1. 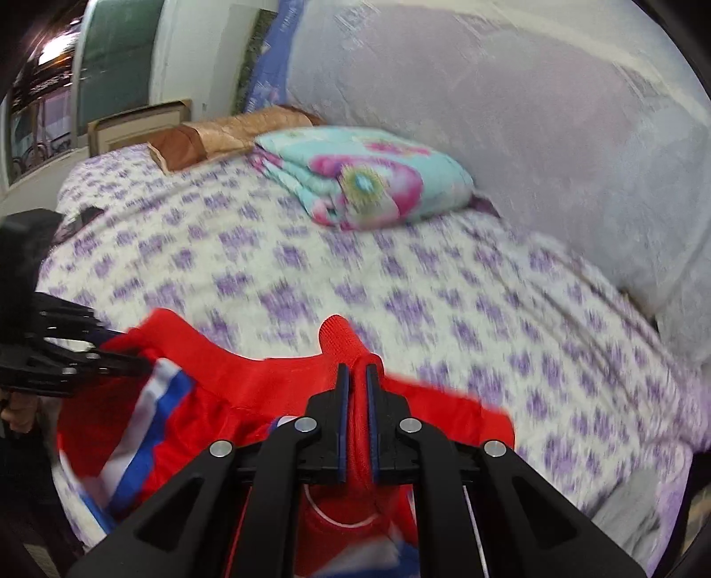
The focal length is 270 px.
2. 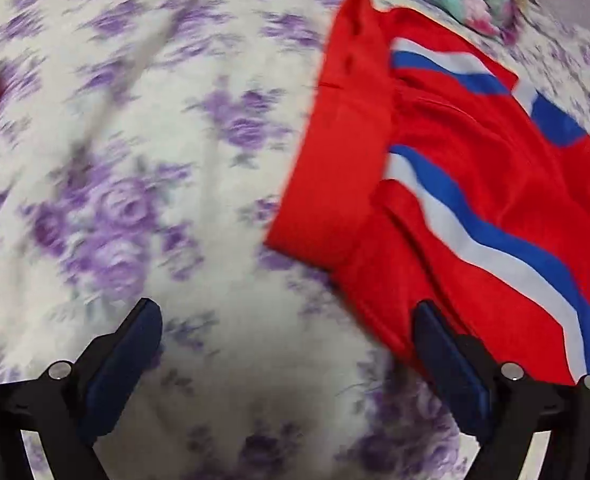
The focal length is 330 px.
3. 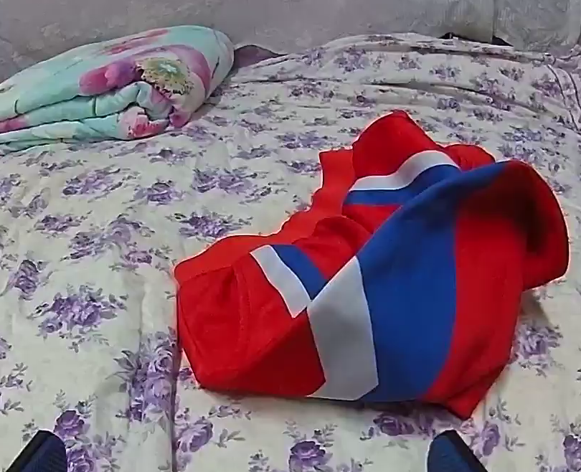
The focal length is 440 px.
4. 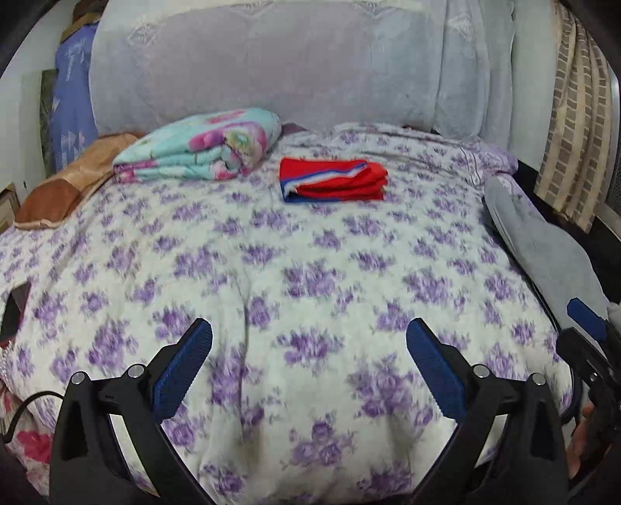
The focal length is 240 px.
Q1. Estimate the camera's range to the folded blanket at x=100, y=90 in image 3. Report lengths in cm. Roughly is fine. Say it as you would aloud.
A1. Fifty-nine centimetres.

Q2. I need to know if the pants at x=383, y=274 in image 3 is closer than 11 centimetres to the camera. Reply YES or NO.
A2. NO.

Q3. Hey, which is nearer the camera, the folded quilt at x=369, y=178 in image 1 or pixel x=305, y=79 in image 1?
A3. The folded quilt at x=369, y=178 in image 1.

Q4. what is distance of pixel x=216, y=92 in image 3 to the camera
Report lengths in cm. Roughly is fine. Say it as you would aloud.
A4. Eighty-two centimetres.

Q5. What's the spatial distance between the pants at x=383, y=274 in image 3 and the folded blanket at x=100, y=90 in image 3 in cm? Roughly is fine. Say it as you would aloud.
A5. Fifty-six centimetres.

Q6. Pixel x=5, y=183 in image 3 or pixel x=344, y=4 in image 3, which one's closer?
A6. Pixel x=5, y=183 in image 3.

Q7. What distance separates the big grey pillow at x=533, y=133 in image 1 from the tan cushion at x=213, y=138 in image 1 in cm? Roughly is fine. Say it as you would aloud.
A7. Eighty-three centimetres.

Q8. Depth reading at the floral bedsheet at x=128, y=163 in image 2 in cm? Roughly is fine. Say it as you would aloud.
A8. Thirteen centimetres.

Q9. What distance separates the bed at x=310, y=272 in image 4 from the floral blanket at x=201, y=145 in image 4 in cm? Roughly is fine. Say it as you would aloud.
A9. Forty-one centimetres.

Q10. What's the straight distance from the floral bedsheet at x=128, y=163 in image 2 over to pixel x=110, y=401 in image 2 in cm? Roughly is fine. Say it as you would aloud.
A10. Ten centimetres.

